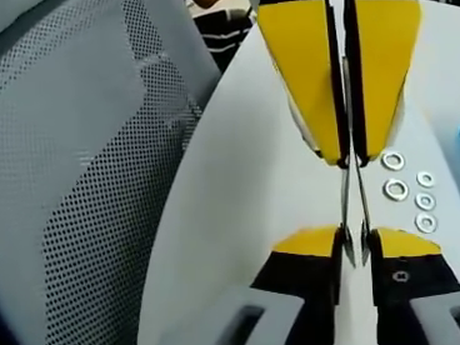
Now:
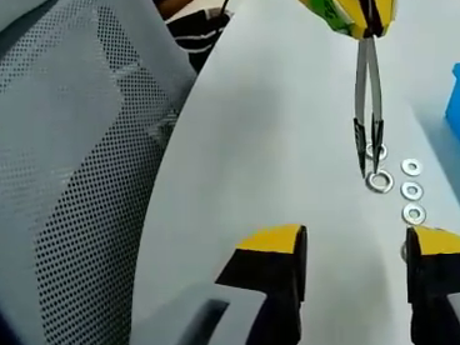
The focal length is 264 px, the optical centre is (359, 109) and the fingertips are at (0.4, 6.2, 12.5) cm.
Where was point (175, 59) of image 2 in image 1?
[201, 55]
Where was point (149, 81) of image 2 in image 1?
[172, 74]
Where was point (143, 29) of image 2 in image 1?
[170, 23]
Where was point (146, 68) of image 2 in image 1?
[171, 61]
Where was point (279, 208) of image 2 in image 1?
[299, 210]
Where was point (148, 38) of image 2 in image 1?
[175, 31]
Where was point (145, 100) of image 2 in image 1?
[167, 93]
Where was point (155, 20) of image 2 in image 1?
[183, 15]
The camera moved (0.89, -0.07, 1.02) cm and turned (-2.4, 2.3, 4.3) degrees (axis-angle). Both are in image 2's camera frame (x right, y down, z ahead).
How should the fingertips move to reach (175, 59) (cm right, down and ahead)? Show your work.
Match in image 1: (201, 55)
Lens distortion: too large to triangulate
Estimated depth ~ 22.5 cm
Right of the camera ~ -19.3 cm
Down from the camera ~ -5.3 cm
Offset = (right, down, depth) - fingertips = (-19.3, -5.3, 22.5) - (0.4, 6.2, 12.5) = (-19.7, -11.5, 10.0) cm
Between the fingers? no
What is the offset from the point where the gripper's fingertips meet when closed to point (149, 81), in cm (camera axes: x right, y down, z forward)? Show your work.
Match in image 1: (172, 74)
Lens distortion: too large to triangulate
Estimated depth ~ 19.6 cm
Right of the camera ~ -20.4 cm
Down from the camera ~ -2.7 cm
Offset = (right, down, depth) - fingertips = (-20.4, -2.7, 19.6) - (0.4, 6.2, 12.5) = (-20.8, -8.9, 7.1) cm
Between the fingers? no
